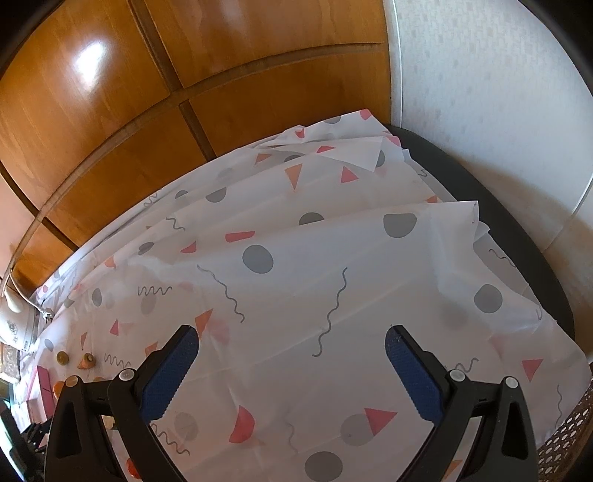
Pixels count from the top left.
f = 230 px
Prompt: What's the camera depth reading for the spot at pixel 374,149? Roughly is fine.
Response: About 27 cm.

Prompt: How do the spot at pixel 173,174 and the spot at pixel 378,345 compare, which is closer to the camera?
Response: the spot at pixel 378,345

Prompt: depth from camera for the spot at pixel 356,188
Roughly is fine.
Response: 27 cm.

Prompt: Can you tell me which is farther away, the spot at pixel 336,319 or the spot at pixel 268,185?
Response: That's the spot at pixel 268,185.

Prompt: Along the viewing direction, how far away is the spot at pixel 459,234? Roughly is fine.
Response: Roughly 17 cm from the viewpoint.

Prompt: For the log: distance between the spot at pixel 459,234 and the spot at pixel 268,185? Roughly is fine.
Response: I'd say 23 cm.

Prompt: How far is the spot at pixel 374,149 to the spot at pixel 378,345? Roughly is fine.
Response: That's roughly 25 cm.

